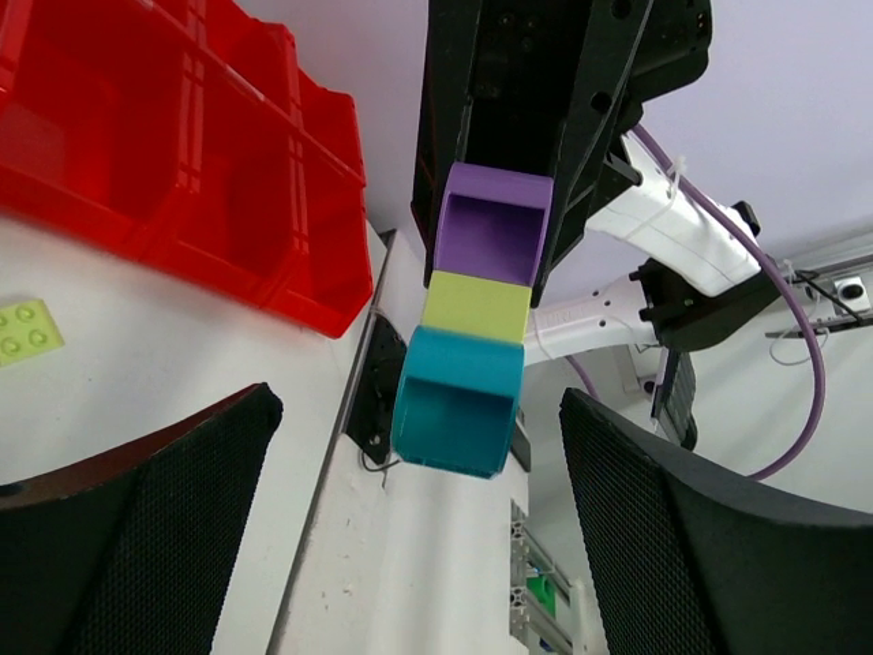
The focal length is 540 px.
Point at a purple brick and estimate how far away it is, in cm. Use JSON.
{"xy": [495, 210], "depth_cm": 16.3}
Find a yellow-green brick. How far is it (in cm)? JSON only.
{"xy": [465, 306], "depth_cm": 15.9}
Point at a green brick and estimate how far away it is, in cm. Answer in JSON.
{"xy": [29, 330], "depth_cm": 31.8}
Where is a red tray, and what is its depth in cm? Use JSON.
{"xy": [168, 135], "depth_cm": 39.0}
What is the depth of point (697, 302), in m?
0.488
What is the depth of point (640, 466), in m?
0.095
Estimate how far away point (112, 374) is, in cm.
37.2
